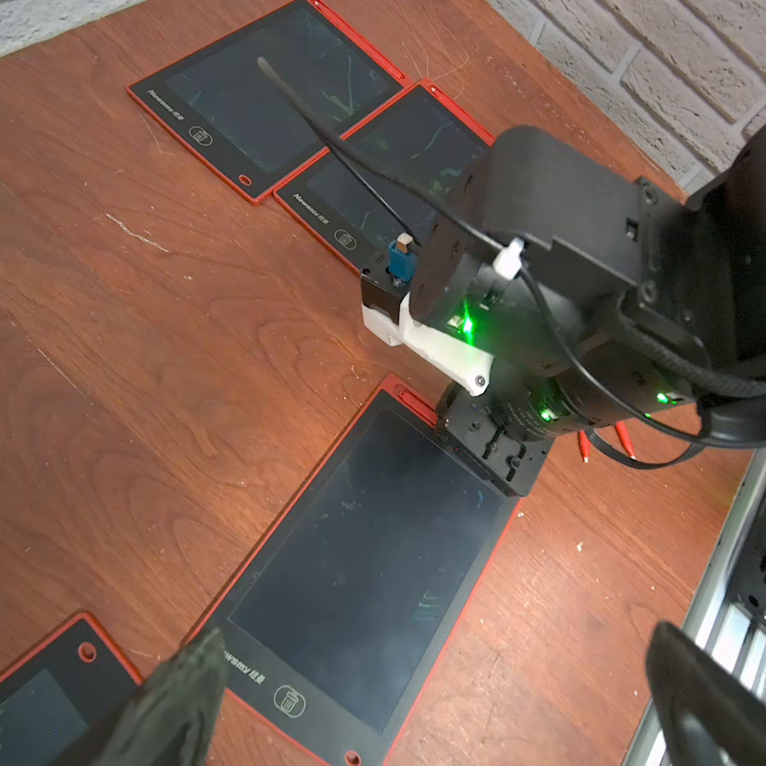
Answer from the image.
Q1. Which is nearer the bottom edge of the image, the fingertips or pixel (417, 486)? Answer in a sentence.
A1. The fingertips are closer to the bottom edge than pixel (417, 486).

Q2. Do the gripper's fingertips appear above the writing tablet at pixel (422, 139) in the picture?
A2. No.

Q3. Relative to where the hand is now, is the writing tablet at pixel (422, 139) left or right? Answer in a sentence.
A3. It's left for the writing tablet at pixel (422, 139).

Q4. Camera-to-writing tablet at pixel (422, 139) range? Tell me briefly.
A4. 0.425 m.

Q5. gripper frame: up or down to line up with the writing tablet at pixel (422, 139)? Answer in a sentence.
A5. It's up.

